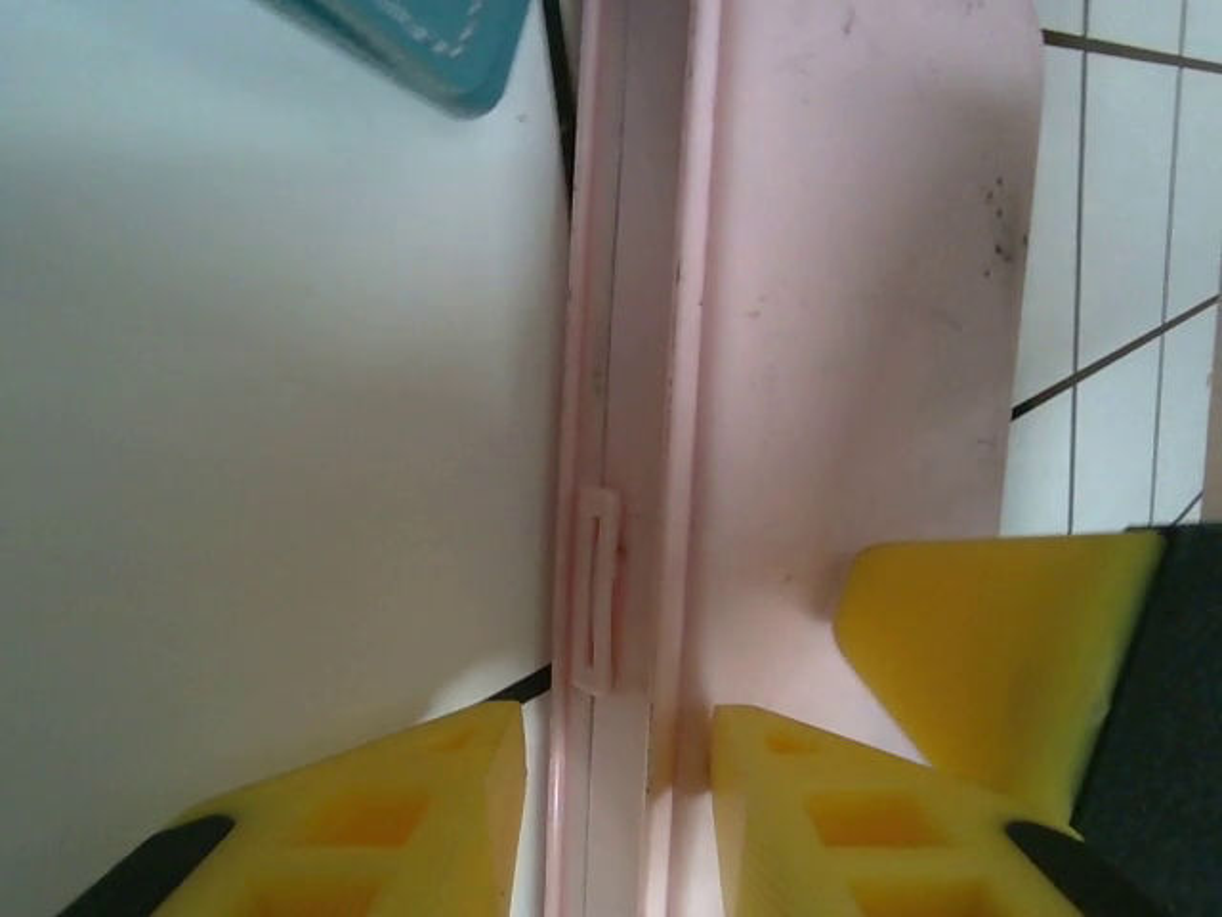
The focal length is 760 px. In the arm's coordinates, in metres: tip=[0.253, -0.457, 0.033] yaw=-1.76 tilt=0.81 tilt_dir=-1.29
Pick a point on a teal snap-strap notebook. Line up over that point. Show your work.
Teal snap-strap notebook: at (447, 48)
Spot straight below the gripper: (618, 738)
Offset right in the image ≈ -0.016 m
Offset up in the image ≈ 0.079 m
Image right, in the arm's axes = (cos(yaw), sin(yaw)) = (cos(-1.76), sin(-1.76)) = (-0.188, -0.982)
Image up, in the arm's axes = (-sin(yaw), cos(yaw)) = (0.982, -0.188)
Move = offset right * image right + offset up * image up = -0.016 * (-0.188, -0.982) + 0.079 * (0.982, -0.188) = (0.081, 0.001) m
Target = tip + move = (0.253, -0.457) + (0.081, 0.001) = (0.334, -0.456) m
Length of the move = sqrt(0.081^2 + 0.001^2) = 0.081 m
Lined up before moving (within 0.02 m)? 0.081 >= 0.02, so no
